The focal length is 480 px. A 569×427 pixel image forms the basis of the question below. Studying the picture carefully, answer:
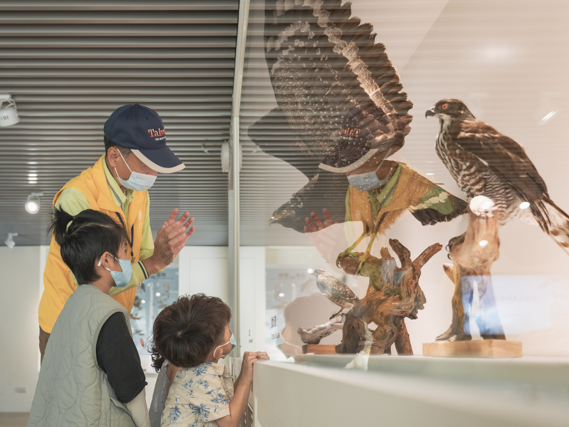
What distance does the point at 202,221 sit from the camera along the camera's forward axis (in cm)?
592

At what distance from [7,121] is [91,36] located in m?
0.90

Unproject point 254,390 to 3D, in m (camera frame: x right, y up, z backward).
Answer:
(-0.06, -0.37, -1.01)

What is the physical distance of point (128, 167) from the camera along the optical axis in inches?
57.0

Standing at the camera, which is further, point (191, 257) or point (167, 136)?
point (191, 257)

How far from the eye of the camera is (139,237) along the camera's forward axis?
1525 millimetres

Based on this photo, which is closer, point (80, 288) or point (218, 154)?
point (80, 288)

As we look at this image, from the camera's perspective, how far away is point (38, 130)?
322cm

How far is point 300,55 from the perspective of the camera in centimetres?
61

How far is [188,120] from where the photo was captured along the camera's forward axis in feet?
10.4

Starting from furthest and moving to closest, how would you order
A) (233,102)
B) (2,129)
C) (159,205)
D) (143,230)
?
(159,205) → (2,129) → (233,102) → (143,230)

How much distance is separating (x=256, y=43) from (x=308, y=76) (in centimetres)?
73

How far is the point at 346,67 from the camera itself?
407 millimetres

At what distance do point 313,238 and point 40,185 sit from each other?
448 cm

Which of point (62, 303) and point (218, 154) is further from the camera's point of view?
point (218, 154)

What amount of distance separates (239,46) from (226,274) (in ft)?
19.0

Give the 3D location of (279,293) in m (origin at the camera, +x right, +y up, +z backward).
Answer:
(-0.01, -0.13, -0.78)

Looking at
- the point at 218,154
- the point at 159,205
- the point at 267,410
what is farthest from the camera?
the point at 159,205

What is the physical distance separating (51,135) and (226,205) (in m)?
2.18

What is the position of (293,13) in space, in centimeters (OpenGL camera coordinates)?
(1, 26, -63)

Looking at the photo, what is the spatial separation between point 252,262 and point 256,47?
0.61 metres

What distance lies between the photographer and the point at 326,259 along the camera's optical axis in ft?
1.64

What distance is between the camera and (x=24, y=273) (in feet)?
24.4
